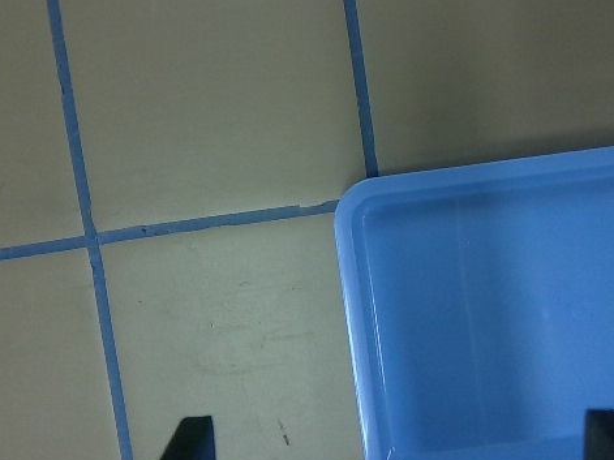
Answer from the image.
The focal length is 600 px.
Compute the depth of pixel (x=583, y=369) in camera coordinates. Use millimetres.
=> Looks like 502 mm.
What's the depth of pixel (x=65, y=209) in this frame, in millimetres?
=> The camera is 522 mm from pixel (x=65, y=209).
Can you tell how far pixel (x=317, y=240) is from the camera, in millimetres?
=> The depth is 510 mm.
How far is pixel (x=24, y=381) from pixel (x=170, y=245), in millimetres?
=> My estimate is 173 mm.
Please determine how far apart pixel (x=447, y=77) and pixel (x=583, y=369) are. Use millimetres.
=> Looks like 272 mm.
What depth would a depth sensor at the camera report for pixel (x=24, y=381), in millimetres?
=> 540 mm from the camera.
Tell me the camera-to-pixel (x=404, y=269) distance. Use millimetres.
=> 506 mm or so.
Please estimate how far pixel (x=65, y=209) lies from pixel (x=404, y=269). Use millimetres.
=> 289 mm
